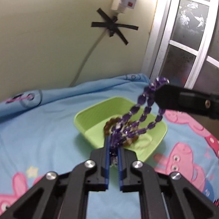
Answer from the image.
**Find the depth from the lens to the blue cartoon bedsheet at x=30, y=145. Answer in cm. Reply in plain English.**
23.4cm from the camera.

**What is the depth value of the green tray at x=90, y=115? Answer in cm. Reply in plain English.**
That's 30.0cm.

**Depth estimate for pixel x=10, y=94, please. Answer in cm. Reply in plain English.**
27.4cm, roughly.

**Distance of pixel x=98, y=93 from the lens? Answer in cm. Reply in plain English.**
43.0cm or so.

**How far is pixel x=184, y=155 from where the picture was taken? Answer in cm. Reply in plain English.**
It's 27.4cm away.

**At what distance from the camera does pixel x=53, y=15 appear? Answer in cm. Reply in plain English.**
23.4cm from the camera.

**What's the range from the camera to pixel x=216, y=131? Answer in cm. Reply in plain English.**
Around 40.8cm.

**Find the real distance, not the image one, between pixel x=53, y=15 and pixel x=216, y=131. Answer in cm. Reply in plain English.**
About 75.7cm apart.

